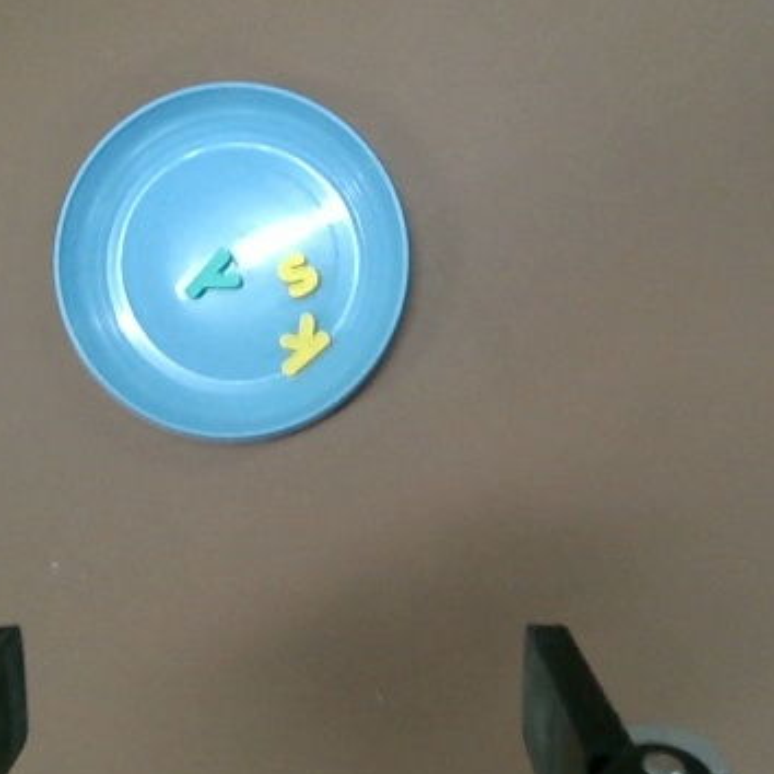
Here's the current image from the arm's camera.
110 mm wide hole, the blue plate pass or not
=> no
